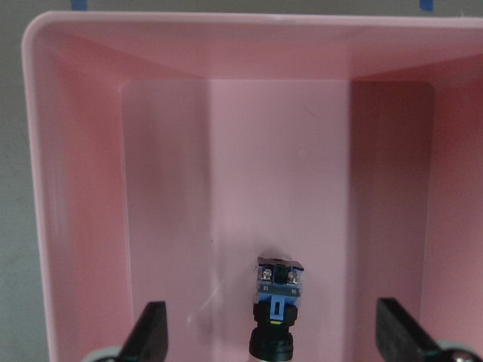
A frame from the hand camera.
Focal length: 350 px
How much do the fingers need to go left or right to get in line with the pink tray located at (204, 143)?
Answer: 39mm to the left.
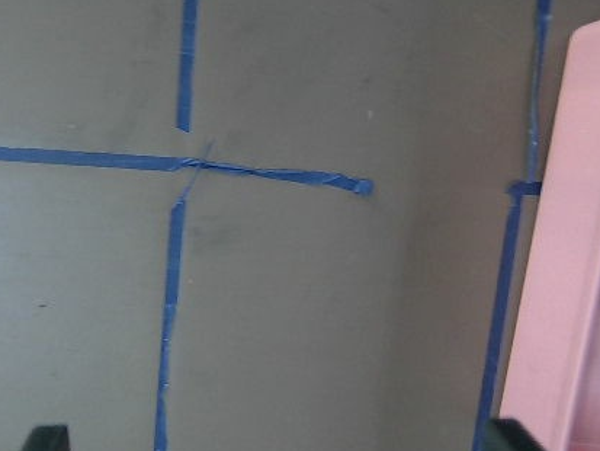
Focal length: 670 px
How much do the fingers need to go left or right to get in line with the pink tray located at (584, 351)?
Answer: 196mm to the right.
